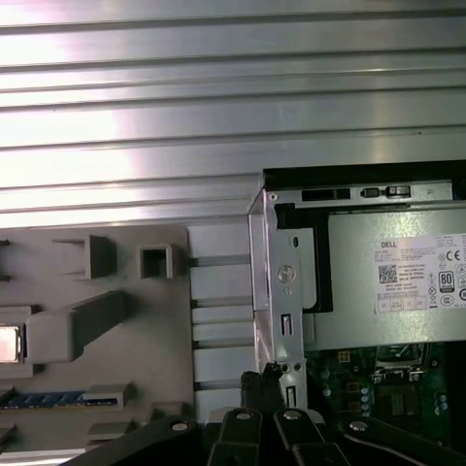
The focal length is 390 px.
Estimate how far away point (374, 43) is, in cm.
38.6
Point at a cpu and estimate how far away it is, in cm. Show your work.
Pixel: (1, 343)
Edge pixels: (1, 325), (1, 362)
Apparent span = 362 - 325 = 37 px
Physical span: about 3.4 cm
Depth = focal length * physical span / apparent span = 390 * 3.4 / 37 = 35.8 cm
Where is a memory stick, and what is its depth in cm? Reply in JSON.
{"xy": [49, 399], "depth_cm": 34.7}
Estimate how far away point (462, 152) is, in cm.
38.5
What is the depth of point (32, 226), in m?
0.38
